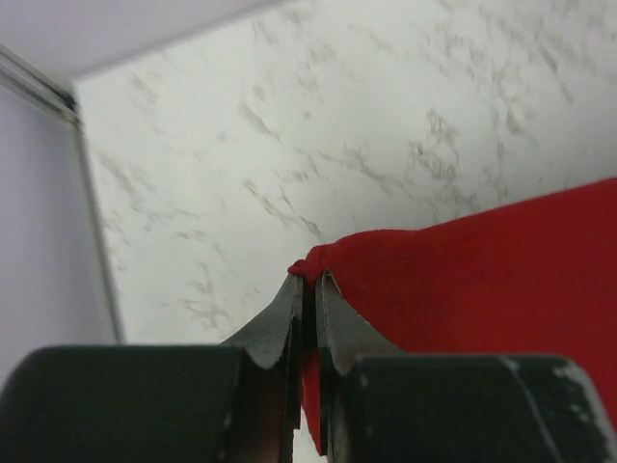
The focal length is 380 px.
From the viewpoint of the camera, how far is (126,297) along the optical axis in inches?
17.69

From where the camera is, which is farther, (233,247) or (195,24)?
(195,24)

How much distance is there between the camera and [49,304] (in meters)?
0.413

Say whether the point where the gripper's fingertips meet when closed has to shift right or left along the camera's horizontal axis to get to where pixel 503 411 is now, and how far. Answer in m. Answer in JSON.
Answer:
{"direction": "right", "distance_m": 0.017}

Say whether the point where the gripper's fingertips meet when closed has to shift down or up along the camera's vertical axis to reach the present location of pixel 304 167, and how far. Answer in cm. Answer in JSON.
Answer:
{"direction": "up", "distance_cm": 9.8}

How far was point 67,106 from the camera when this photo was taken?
530mm

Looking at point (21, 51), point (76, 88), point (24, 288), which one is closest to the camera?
point (24, 288)

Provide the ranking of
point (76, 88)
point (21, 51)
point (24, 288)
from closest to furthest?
1. point (24, 288)
2. point (21, 51)
3. point (76, 88)

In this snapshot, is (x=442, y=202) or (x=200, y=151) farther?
(x=200, y=151)

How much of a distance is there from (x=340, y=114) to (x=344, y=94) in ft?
0.091

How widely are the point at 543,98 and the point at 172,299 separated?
494 millimetres

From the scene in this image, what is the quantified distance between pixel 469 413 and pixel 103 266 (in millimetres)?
537

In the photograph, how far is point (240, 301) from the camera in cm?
43.4

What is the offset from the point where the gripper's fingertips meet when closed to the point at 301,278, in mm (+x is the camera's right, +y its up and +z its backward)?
(-3, 2, 13)

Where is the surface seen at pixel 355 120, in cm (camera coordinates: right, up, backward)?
(5.0, 13.7, -45.9)

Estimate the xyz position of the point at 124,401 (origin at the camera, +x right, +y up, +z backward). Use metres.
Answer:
(-0.016, -0.014, -0.031)

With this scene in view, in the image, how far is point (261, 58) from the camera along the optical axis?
489mm

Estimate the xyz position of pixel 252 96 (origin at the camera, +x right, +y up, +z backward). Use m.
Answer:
(-0.079, 0.173, -0.480)

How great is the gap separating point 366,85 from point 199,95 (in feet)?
0.708

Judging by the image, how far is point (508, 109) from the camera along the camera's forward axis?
440 mm

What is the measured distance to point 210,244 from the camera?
0.450 metres

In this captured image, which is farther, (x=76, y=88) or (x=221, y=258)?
(x=76, y=88)

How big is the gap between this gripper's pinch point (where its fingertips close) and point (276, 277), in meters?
0.290

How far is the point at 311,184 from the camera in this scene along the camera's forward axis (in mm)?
450

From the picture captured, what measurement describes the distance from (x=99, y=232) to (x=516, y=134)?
53.0 cm

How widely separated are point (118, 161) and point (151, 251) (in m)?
0.130

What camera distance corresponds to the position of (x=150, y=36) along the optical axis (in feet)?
1.622
